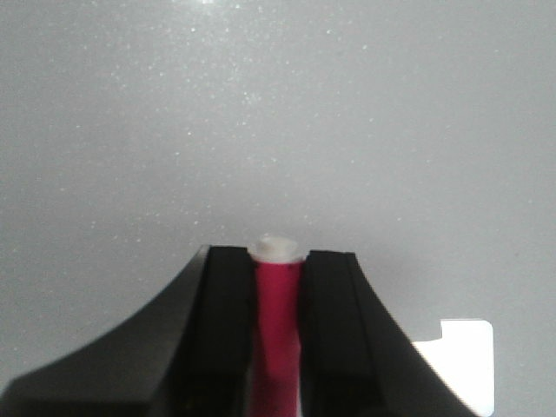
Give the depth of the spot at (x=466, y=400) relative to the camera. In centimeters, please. 12.4cm
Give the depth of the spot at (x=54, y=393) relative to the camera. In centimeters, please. 6.1cm
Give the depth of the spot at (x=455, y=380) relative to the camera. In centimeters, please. 12.4cm
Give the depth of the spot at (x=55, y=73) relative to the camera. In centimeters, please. 11.7cm
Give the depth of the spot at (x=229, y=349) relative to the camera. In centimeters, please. 7.8cm
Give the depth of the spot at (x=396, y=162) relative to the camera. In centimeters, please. 12.1cm
